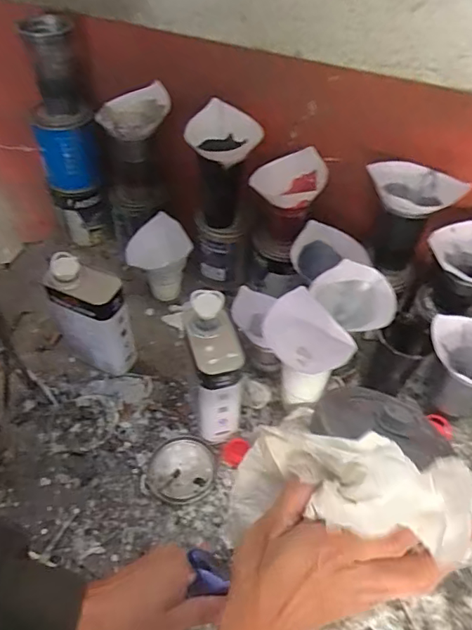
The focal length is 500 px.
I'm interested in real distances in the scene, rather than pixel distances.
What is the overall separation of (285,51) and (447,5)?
217 millimetres

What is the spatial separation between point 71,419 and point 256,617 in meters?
0.51

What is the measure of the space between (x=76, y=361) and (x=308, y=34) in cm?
61.2

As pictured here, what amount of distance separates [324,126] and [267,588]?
2.128 feet

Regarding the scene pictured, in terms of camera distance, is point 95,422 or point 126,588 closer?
point 126,588

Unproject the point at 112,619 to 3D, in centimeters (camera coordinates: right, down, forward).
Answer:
(-9.8, 24.2, 40.2)

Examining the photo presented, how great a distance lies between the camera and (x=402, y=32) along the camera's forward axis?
0.63 m

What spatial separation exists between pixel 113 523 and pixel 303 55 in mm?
698

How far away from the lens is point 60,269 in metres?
0.71

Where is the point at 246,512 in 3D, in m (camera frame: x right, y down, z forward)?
(0.008, 0.151, 0.384)

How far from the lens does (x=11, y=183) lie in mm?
1116

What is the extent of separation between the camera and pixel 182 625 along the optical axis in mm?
410

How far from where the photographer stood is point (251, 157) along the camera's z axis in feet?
2.54

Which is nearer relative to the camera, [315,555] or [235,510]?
[315,555]

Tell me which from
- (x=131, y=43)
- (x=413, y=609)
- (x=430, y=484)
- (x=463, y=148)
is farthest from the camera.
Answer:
(x=131, y=43)

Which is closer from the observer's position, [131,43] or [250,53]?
[250,53]

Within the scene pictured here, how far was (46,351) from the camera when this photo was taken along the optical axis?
85.0 cm

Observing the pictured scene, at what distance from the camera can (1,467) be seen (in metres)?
0.72

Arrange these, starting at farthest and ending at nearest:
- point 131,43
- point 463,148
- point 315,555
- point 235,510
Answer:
point 131,43
point 463,148
point 235,510
point 315,555

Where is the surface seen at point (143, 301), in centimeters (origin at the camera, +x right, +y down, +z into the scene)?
(-17.1, -2.5, 93.3)

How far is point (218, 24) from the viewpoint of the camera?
73.0cm

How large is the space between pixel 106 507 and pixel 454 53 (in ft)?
2.42

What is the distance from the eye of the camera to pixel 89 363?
2.756ft
